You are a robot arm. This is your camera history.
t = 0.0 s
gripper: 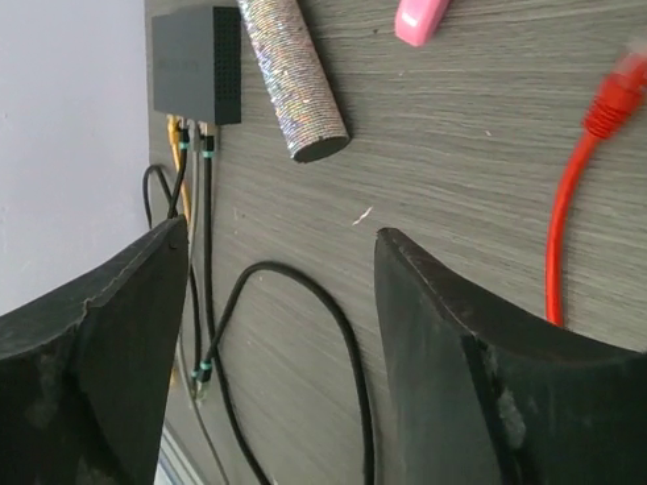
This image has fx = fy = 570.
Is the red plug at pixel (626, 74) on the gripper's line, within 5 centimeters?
No.
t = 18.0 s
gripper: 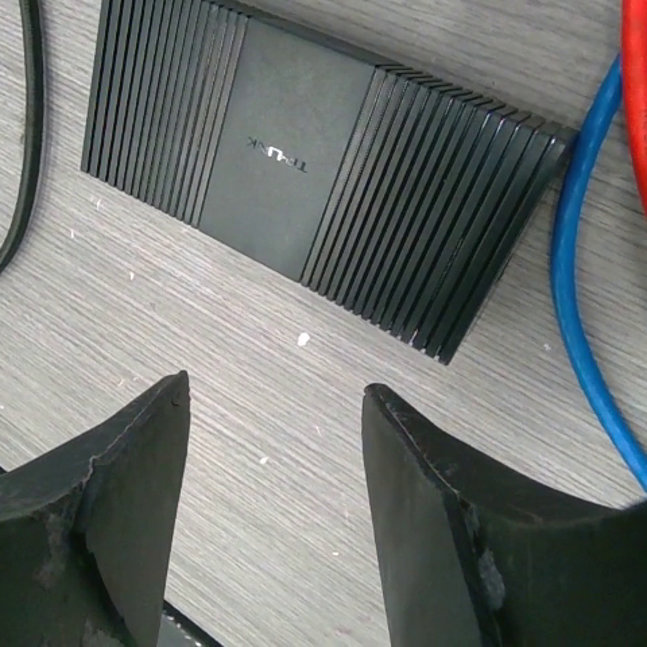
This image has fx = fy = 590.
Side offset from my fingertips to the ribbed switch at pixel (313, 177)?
1.2 centimeters right.
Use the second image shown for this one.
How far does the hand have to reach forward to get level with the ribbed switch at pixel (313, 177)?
5.4 centimeters.
